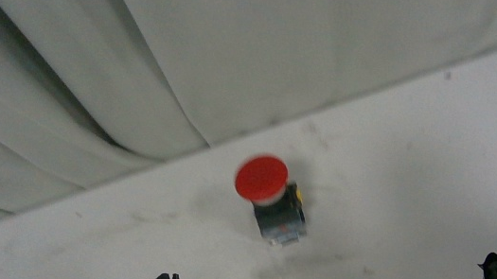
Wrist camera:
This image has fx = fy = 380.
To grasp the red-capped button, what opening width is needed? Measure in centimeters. 3.6 centimeters.
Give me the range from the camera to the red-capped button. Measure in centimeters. 26.2 centimeters.
